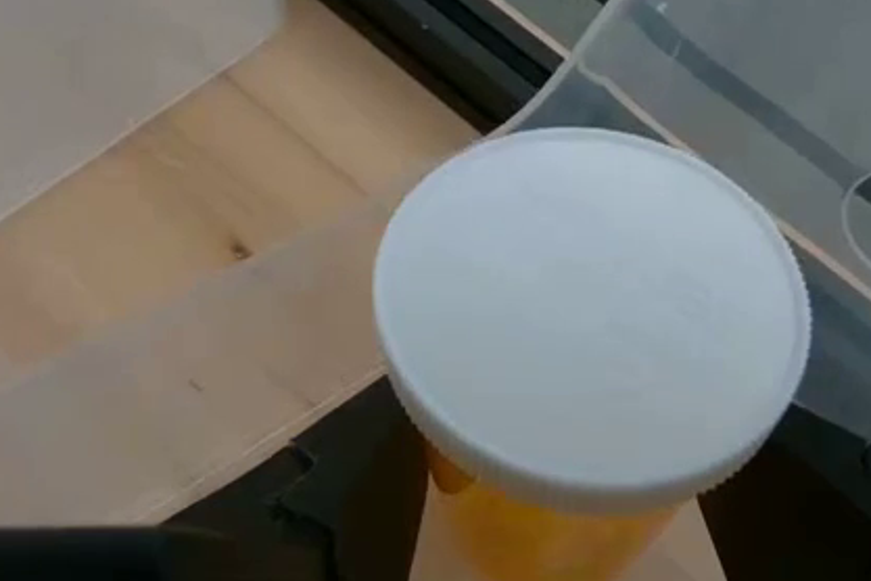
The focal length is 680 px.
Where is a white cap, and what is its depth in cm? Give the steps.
Position in the image: (592, 316)
Edge pixels: (374, 320), (811, 320)
Apparent span = 811 - 374 = 437 px
True span ~ 4.4 cm
Depth = focal length * true span / apparent span = 680 * 4.4 / 437 = 6.8 cm
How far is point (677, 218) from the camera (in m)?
0.074
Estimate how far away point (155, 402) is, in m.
0.131
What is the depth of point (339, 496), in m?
0.063
